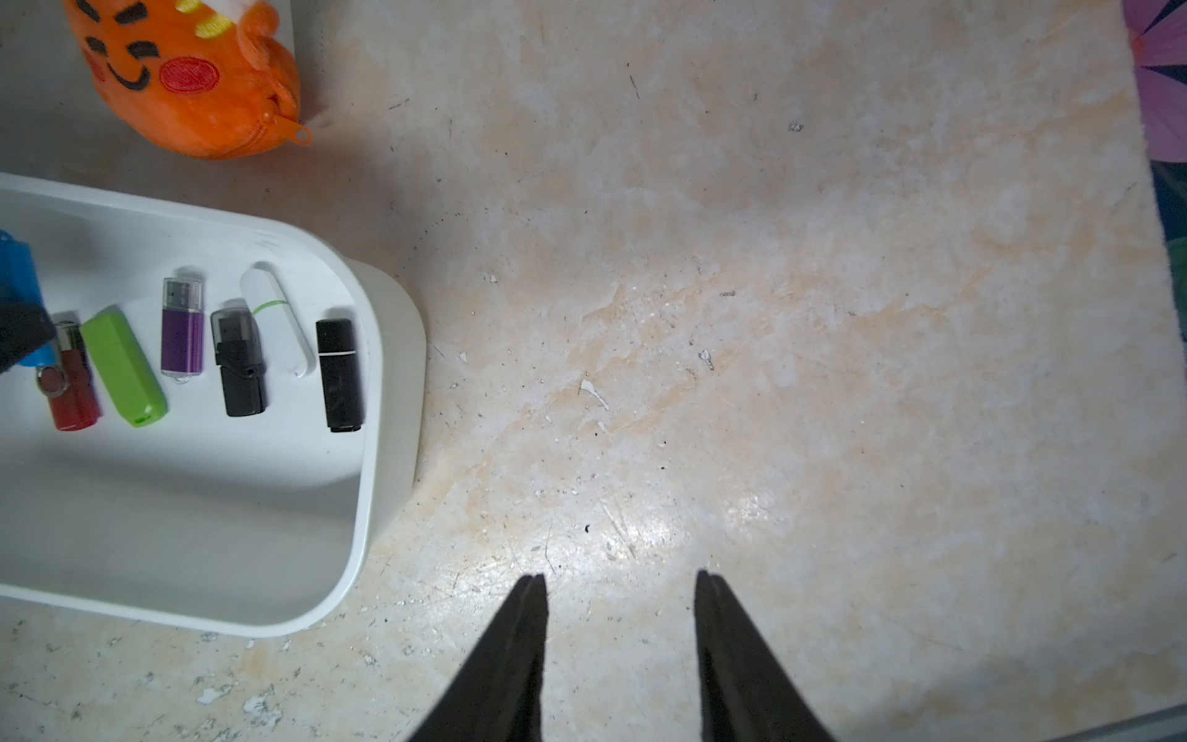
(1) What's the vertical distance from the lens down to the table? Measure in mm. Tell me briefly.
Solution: The lens's height over the table is 229 mm.
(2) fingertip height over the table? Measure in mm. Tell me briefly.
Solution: The tool tip's height over the table is 140 mm.
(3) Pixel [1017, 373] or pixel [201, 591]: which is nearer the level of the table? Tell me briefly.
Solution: Of pixel [1017, 373] and pixel [201, 591], pixel [1017, 373] is lower.
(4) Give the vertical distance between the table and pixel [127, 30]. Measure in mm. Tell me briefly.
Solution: Relative to the table, the height of pixel [127, 30] is 60 mm.
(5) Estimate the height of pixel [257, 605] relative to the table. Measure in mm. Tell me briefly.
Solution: Measured up from the table, pixel [257, 605] is at 62 mm.
